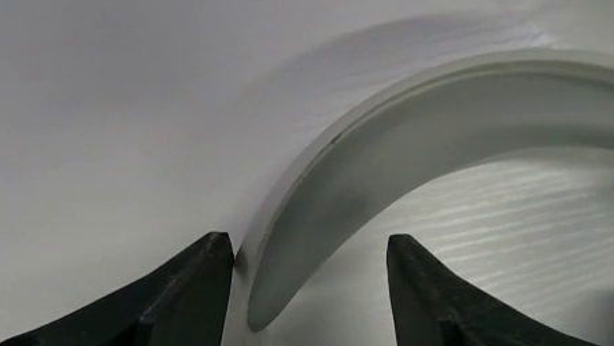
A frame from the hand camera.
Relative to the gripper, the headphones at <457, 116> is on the right.
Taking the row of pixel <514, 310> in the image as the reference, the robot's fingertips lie above it.
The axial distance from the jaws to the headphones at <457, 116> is 0.03 m.
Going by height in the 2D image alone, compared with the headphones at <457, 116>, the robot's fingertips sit lower.
